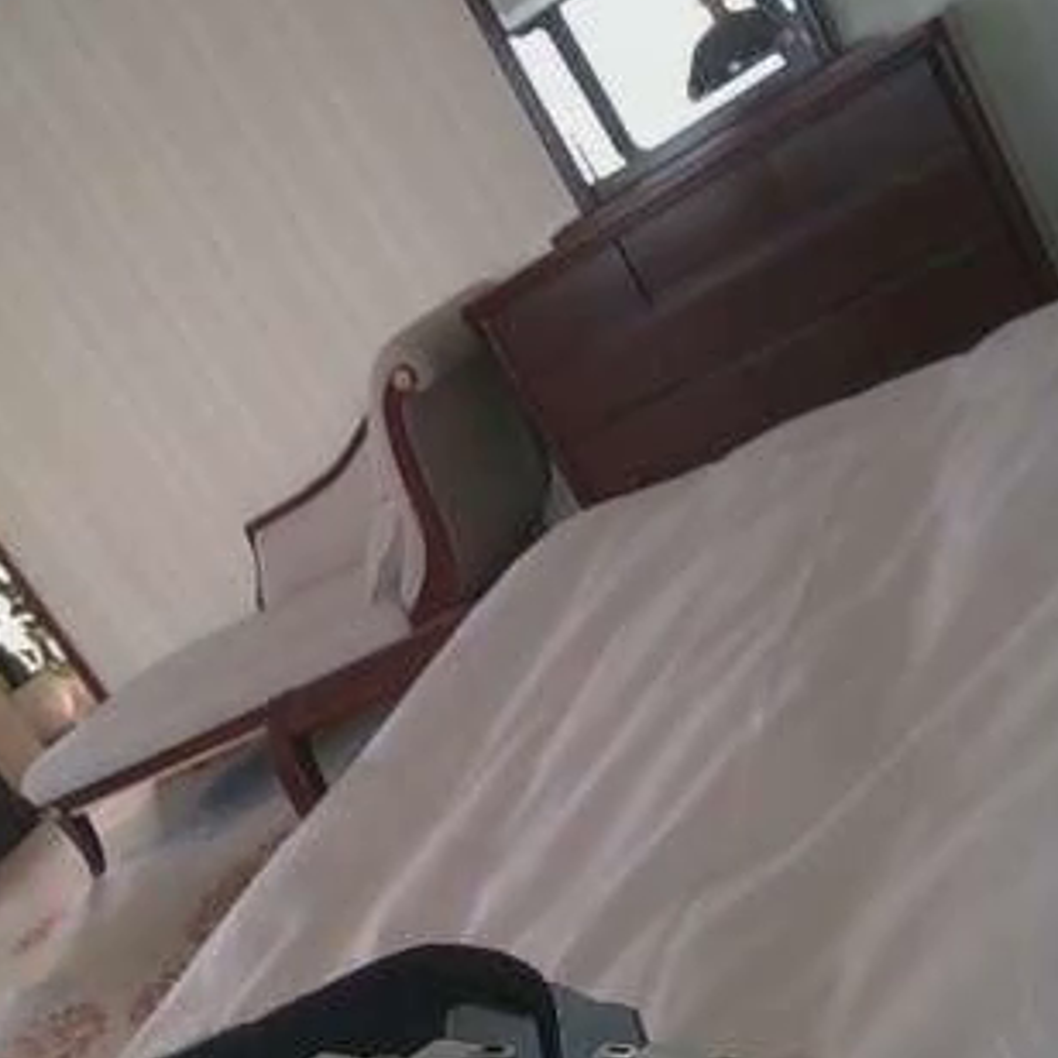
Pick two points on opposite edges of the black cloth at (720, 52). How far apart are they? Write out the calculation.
True size ≈ 21.1 cm
Edge pixels: (691, 72), (774, 17)
Size in the image = sqrt((774 - 691)^2 + (72 - 17)^2) = 100 px
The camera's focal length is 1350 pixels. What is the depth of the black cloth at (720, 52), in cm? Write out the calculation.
Distance = focal length * true size / size in the image = 1350 * 21.1 / 100 = 284.9 cm
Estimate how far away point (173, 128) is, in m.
3.604
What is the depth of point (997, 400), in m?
1.171
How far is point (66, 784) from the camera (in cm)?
389.4
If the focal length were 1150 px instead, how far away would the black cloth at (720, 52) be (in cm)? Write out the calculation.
Distance = focal length * true size / size in the image = 1150 * 21.1 / 100 = 242.7 cm
